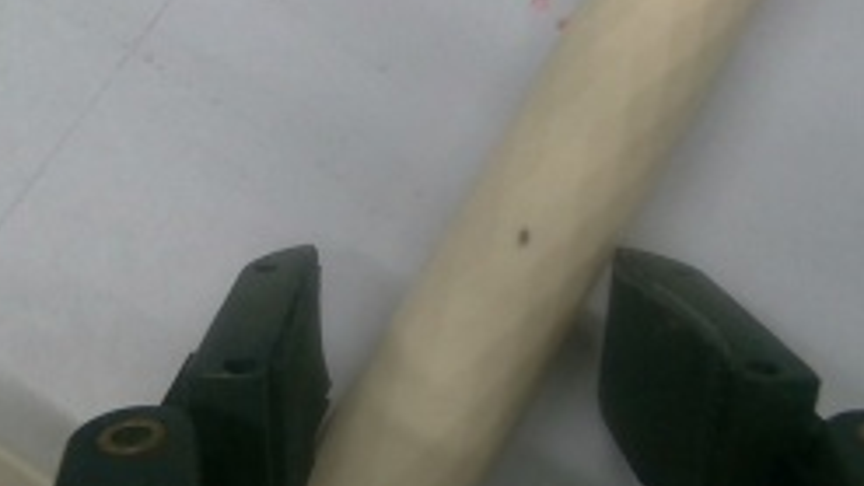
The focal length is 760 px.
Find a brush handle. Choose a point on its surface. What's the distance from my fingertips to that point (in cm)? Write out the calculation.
Where the fingertips would meet: at (464, 330), depth ~ 11.2 cm
Brush handle: at (438, 396), depth ~ 10.2 cm
Ahead = object depth - fingertip depth = 10.2 - 11.2 = -1.0 cm
Right of the fingertips ~ -0.4 cm
Down from the fingertips ~ 0.8 cm
Straight-line distance = sqrt(ahead**2 + right**2 + down**2) = sqrt((-1.0)**2 + (-0.4)**2 + 0.8**2) = 1.3 cm
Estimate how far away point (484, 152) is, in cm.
12.5
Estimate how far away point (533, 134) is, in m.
0.111
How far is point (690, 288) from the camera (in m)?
0.084
